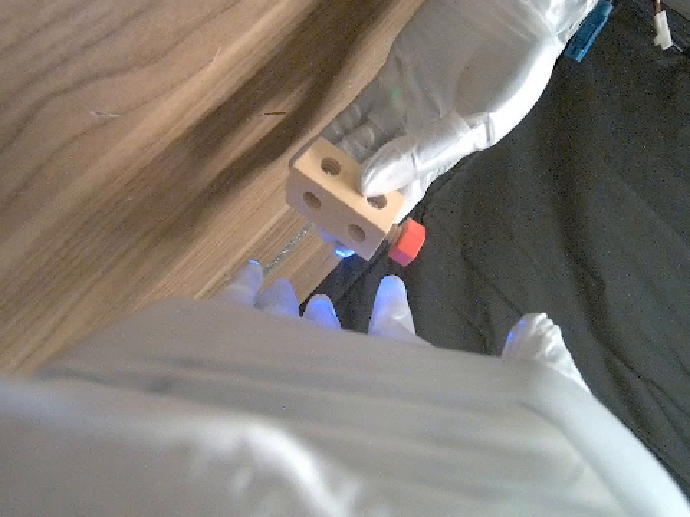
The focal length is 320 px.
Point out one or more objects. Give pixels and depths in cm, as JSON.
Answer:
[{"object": "block", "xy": [342, 194], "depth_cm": 19.8}]

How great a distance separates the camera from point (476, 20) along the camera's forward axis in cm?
19.1

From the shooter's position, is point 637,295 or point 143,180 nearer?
point 143,180

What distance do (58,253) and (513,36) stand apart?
0.941 ft

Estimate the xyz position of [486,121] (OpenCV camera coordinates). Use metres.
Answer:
(0.085, -0.075, 0.188)

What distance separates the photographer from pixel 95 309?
243 millimetres

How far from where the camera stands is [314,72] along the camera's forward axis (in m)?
0.25

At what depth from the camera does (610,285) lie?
66.3cm

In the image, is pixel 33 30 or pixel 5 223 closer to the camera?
pixel 33 30

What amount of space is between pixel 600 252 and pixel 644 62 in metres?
0.49

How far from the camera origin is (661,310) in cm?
64.5

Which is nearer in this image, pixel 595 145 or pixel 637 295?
pixel 637 295

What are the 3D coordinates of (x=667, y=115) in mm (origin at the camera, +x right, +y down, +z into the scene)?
(782, -319, 742)

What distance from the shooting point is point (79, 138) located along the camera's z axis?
0.16 metres

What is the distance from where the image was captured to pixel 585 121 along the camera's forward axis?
2.449 feet

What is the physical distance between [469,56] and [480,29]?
14 mm

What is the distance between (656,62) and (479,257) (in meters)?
0.67

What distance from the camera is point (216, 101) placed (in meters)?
0.21
